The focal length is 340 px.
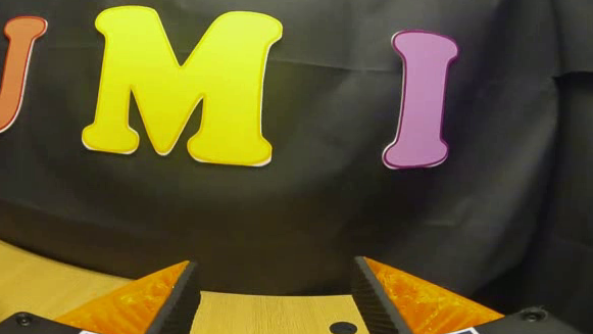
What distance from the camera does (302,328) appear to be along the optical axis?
550 millimetres

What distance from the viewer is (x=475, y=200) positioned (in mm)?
627

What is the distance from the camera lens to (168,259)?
1.885 ft

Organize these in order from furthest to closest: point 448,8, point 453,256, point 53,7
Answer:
point 453,256
point 448,8
point 53,7

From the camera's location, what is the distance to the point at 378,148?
552mm

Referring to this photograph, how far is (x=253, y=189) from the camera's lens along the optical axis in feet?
1.774

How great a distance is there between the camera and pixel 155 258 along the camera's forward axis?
0.569 metres

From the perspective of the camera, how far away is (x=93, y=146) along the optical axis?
1.605 ft

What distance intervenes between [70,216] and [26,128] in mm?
212

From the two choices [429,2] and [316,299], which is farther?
[316,299]

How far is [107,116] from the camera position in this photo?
481mm

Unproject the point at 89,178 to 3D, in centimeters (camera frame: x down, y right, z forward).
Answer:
(3.7, -36.8, 50.1)

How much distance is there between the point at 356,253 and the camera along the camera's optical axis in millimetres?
627

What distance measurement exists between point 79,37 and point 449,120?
722 millimetres

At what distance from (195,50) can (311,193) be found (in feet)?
1.099

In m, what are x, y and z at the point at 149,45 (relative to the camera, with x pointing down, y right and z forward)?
(-0.223, -0.246, 0.468)

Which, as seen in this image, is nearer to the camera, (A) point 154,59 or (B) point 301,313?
(A) point 154,59

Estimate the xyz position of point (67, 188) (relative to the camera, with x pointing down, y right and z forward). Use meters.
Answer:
(0.064, -0.421, 0.500)

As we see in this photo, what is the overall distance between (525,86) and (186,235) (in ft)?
2.641

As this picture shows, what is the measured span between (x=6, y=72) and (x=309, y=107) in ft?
1.978

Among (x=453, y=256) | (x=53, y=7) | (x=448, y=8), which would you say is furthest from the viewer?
(x=453, y=256)

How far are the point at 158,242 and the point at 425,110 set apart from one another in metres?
0.559
